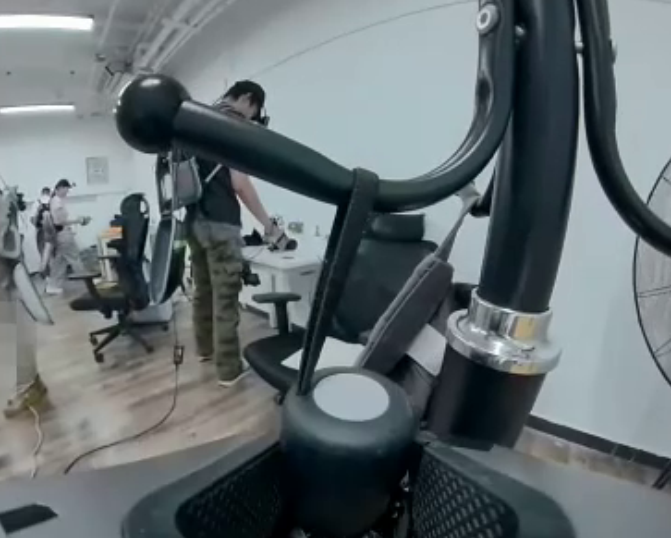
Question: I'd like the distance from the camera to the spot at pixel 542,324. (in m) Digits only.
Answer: 0.097

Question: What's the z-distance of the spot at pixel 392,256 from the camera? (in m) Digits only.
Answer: 1.377

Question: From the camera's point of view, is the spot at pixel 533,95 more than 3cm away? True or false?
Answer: true

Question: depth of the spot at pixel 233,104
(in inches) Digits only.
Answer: 53.4

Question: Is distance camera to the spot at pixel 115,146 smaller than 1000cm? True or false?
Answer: true

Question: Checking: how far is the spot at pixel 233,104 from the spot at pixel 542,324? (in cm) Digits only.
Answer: 167.8

